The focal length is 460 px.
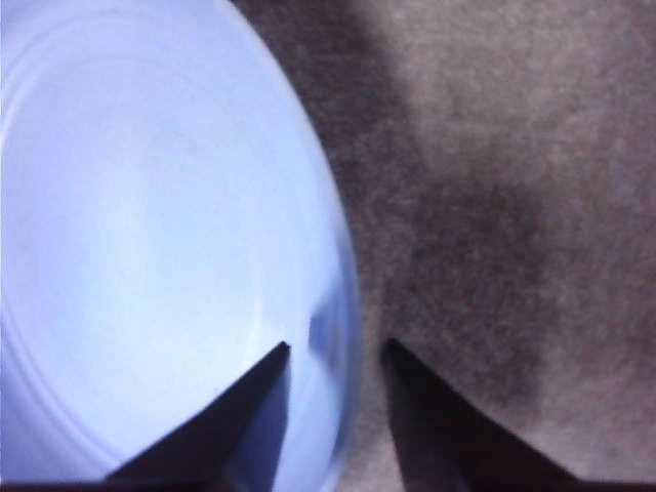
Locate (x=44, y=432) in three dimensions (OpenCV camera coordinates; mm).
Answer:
(-119, 76, 189)

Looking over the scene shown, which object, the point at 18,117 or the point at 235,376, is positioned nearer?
the point at 235,376

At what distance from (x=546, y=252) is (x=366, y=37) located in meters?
0.065

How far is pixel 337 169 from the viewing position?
4.74 inches

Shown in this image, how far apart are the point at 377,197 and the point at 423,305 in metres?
0.030

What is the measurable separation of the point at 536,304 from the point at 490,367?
19 millimetres

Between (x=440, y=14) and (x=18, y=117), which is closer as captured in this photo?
(x=440, y=14)

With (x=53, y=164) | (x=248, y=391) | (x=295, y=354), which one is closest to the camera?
(x=248, y=391)

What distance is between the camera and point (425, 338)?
0.117 metres

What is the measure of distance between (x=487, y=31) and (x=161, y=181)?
10.0 centimetres

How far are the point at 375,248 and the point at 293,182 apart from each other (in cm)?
2.7

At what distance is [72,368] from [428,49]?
0.556 ft

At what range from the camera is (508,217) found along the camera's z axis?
0.104 metres

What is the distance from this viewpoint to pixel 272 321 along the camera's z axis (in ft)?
0.434

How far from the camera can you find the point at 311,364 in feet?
0.425

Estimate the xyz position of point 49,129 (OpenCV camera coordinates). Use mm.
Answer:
(-101, -40, 163)

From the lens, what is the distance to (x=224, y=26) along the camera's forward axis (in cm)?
12.4

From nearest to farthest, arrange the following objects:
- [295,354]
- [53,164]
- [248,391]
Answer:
[248,391] < [295,354] < [53,164]

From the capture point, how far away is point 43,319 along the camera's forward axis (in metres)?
0.181

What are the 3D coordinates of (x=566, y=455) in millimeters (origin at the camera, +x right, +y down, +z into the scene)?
(53, 48, 107)

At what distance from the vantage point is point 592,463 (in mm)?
104

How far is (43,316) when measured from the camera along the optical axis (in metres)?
0.181

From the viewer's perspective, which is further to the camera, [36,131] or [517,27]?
[36,131]
